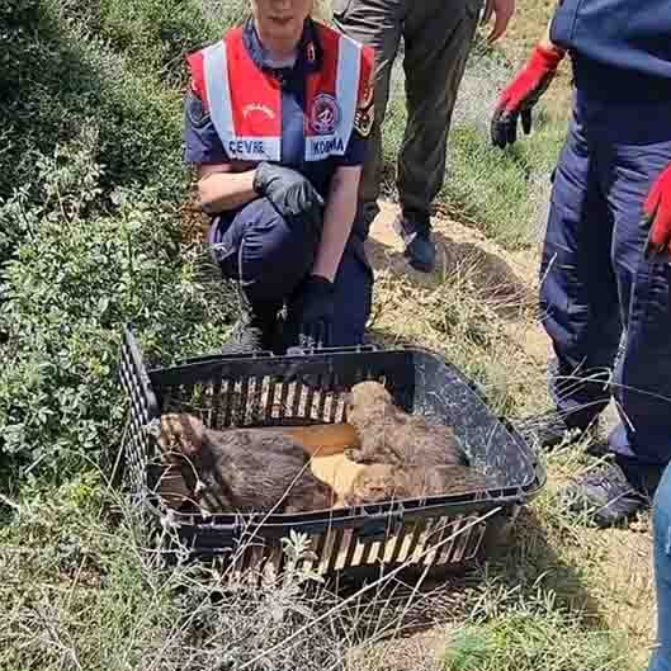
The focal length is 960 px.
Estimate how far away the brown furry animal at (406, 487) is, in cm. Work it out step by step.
Opposite edges: (345, 491), (483, 477)
Real size ~ 35.9 cm
Apparent size = sqrt((483 - 345)**2 + (491 - 477)**2) = 139 px
Distance = focal length * real size / apparent size = 960 * 35.9 / 139 = 247.9 cm
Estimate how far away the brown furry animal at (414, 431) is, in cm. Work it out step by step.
Opposite edges: (354, 454), (466, 454)
Real size ~ 31.1 cm
Apparent size = 466 - 354 = 112 px
Distance = focal length * real size / apparent size = 960 * 31.1 / 112 = 266.6 cm
